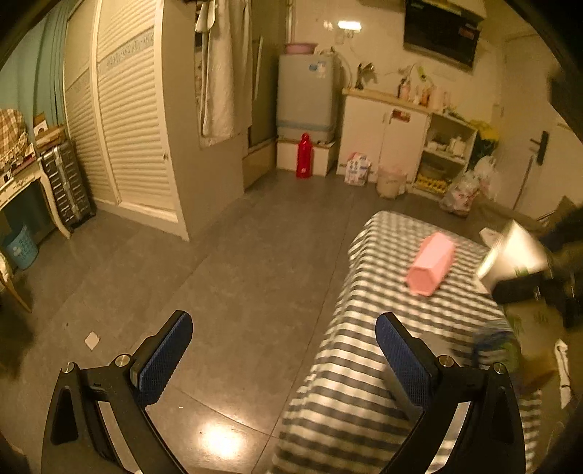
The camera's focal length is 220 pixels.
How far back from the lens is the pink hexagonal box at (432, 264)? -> Approximately 26cm.
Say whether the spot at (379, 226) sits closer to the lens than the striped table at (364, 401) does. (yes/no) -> no
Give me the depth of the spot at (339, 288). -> The camera is 95cm from the spot at (339, 288).
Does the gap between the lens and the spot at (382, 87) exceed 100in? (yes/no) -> no
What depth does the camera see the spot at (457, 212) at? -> I'd say 148cm.
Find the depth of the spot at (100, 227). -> Somewhere near 125cm.
